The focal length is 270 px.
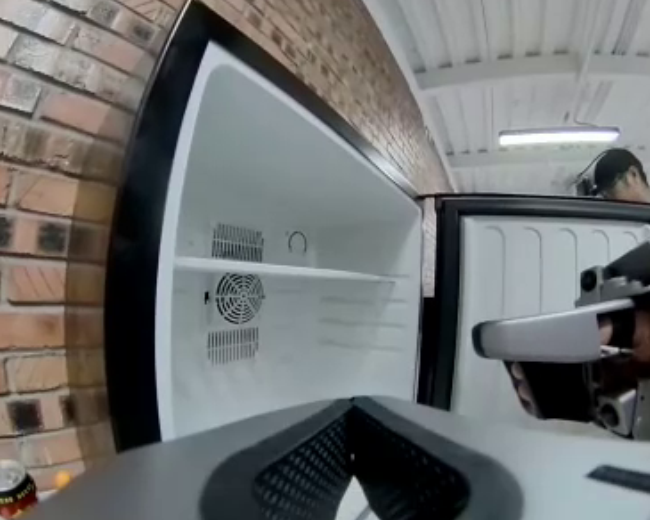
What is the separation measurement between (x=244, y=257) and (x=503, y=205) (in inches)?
15.25

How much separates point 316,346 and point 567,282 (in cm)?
43.3

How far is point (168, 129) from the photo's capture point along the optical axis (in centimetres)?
10.2

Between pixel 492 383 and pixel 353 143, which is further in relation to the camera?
pixel 492 383

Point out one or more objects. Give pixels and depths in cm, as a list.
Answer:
- open fridge (292, 349): 46.1 cm

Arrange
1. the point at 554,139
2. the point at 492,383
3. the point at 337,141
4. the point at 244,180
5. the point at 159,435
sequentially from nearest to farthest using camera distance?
the point at 159,435 → the point at 337,141 → the point at 244,180 → the point at 492,383 → the point at 554,139

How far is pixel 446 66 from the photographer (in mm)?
1804

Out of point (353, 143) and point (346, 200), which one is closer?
point (353, 143)

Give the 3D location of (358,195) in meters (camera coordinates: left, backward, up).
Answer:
(-0.041, -0.321, 0.080)

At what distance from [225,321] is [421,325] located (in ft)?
0.94

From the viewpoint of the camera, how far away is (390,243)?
1.402 ft

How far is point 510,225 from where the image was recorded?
34.3 cm

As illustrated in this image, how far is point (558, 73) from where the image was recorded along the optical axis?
136.5cm

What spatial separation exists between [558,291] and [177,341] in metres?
0.52

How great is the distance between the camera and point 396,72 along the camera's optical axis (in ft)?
4.82

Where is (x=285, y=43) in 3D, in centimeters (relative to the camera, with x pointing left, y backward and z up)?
(11.9, -63.6, 60.6)

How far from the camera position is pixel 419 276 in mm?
397

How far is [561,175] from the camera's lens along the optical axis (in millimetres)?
2847
